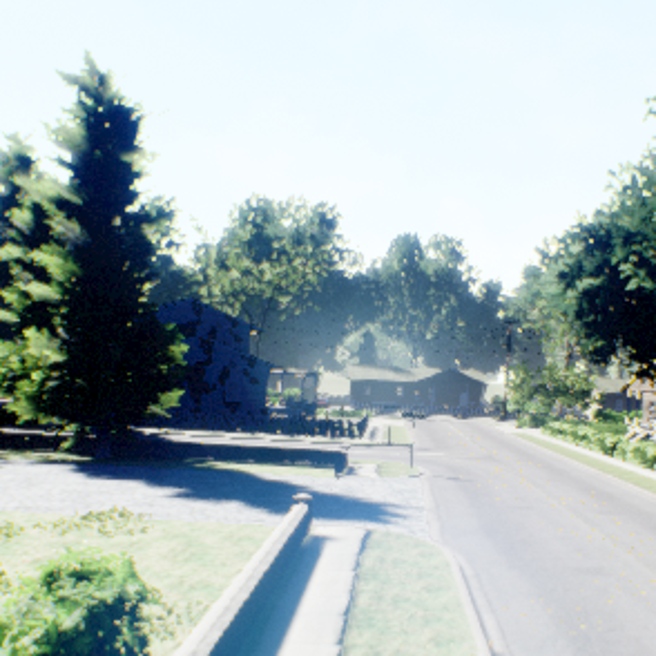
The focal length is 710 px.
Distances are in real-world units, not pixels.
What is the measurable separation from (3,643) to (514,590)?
10171 millimetres

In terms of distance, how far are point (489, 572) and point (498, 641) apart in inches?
163

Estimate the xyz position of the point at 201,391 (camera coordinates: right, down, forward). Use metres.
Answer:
(-9.01, 5.00, 52.99)

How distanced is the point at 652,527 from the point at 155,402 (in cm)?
2010

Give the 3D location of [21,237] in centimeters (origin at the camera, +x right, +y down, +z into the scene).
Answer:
(-1910, -519, 4845)

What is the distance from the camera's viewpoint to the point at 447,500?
2308cm

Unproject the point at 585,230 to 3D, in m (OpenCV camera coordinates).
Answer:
(15.64, -5.59, 43.12)

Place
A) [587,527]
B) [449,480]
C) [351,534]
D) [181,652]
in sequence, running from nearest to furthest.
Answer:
[181,652]
[351,534]
[587,527]
[449,480]

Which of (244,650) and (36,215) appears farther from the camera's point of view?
(36,215)

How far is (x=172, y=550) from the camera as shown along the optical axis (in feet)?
49.8

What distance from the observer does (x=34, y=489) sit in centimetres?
2219

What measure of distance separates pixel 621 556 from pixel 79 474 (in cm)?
1874

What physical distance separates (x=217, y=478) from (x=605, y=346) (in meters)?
32.0

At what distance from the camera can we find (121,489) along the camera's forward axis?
2285cm

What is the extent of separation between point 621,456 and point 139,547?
1305 inches

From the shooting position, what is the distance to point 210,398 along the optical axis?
2091 inches

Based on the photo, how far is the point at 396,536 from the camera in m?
16.8

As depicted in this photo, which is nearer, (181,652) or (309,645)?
(181,652)

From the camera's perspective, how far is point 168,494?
22342mm

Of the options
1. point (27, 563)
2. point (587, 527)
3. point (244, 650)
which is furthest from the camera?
point (587, 527)

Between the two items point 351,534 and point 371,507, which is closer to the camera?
point 351,534

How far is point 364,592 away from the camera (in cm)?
1208

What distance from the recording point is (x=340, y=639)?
9759mm
